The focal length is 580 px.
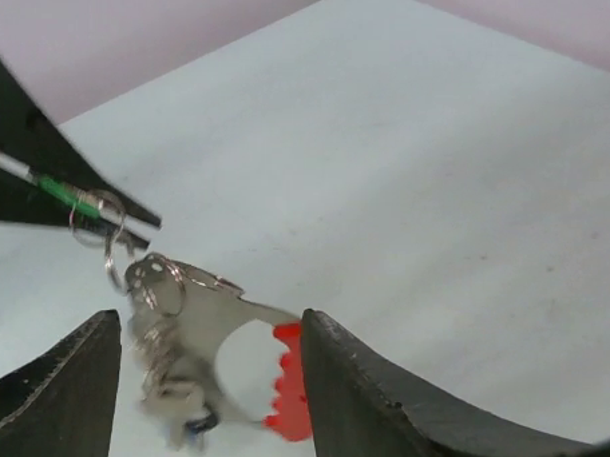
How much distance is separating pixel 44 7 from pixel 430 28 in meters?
0.477

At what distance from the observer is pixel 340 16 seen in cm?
80.1

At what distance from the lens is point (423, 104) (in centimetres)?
63.6

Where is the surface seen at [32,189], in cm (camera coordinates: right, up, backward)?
(-8.7, 1.3, -17.4)

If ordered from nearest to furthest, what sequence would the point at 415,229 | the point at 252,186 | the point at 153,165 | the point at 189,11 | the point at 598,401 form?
the point at 598,401 → the point at 415,229 → the point at 252,186 → the point at 153,165 → the point at 189,11

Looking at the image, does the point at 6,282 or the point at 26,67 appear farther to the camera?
the point at 26,67

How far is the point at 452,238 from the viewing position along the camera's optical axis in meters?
0.499

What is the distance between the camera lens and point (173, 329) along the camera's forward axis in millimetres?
218

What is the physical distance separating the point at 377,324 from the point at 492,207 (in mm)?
155

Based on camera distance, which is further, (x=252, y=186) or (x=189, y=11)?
(x=189, y=11)

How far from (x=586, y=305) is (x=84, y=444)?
0.418 m

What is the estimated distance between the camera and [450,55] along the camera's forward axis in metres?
0.700

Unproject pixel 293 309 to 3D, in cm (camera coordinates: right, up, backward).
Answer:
(-1.1, -6.5, -46.2)

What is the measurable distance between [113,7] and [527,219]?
1.854 feet

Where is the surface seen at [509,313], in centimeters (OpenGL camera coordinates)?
(14.5, -6.2, -44.3)

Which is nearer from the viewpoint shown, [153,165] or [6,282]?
[6,282]

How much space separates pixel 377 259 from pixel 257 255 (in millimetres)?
102

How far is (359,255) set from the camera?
0.496m

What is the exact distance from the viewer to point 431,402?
0.293 ft

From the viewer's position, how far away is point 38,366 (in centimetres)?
9.6

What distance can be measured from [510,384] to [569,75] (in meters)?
0.376

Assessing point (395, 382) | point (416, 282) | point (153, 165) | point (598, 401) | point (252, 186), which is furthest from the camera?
point (153, 165)

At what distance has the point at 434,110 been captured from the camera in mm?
629
